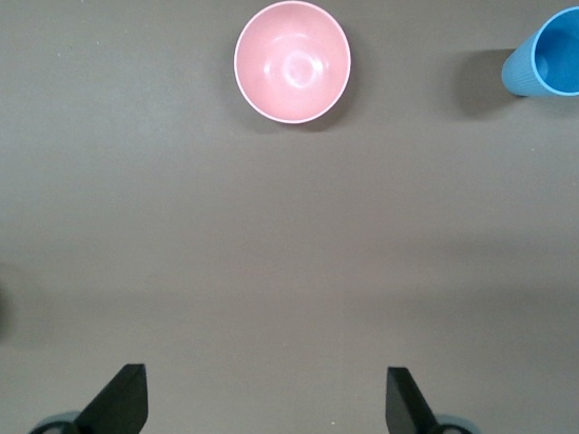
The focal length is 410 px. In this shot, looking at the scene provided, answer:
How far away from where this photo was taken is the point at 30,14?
0.551 metres

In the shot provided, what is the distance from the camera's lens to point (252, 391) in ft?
1.986

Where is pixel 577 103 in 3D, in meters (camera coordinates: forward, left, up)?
(0.500, -0.359, 0.141)

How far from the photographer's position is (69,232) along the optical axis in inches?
23.40

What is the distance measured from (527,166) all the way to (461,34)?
18.8cm

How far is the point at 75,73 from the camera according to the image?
557 millimetres

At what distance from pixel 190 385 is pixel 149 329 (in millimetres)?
106

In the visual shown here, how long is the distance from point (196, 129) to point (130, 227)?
170mm

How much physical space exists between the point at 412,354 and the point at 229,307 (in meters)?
0.271

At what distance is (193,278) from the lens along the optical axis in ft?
1.922

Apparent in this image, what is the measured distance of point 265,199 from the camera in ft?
1.830

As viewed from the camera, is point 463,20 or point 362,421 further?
point 362,421

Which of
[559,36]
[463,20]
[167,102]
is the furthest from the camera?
[167,102]

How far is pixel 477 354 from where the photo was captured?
0.561m

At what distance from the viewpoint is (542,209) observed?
0.523 m

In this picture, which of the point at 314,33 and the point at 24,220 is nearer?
the point at 314,33

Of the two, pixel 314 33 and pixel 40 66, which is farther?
pixel 40 66

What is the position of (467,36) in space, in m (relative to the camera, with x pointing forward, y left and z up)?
(0.501, -0.220, 0.223)

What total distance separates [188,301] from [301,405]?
0.228 meters

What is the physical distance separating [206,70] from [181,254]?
25.3cm

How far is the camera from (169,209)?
0.573 meters

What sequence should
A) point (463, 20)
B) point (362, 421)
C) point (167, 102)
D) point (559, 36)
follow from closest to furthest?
point (559, 36)
point (463, 20)
point (167, 102)
point (362, 421)

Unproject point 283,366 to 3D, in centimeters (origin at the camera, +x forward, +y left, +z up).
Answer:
(59.4, 0.9, -22.0)
